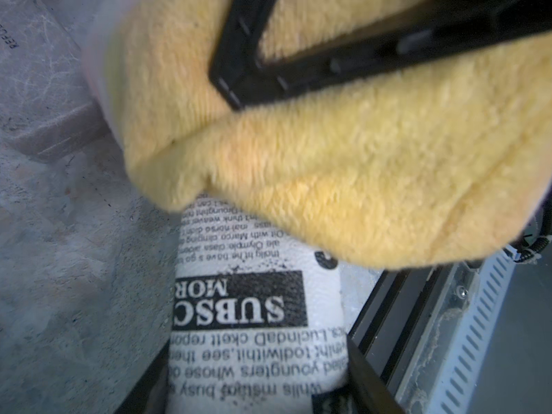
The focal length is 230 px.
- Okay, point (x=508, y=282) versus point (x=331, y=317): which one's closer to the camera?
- point (x=331, y=317)
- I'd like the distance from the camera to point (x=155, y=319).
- 5.9 inches
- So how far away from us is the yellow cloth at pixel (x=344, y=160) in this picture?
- 2.4 inches
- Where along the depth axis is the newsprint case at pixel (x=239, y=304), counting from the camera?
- 2.5 inches
